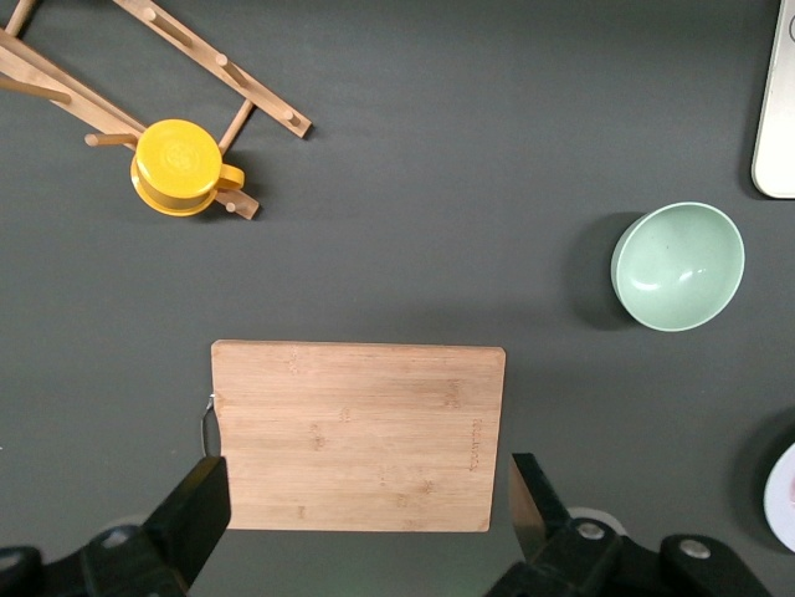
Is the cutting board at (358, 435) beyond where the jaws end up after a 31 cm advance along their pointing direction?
yes
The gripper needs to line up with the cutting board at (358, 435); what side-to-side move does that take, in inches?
1.6 in left.
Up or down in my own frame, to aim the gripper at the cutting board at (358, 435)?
Down.
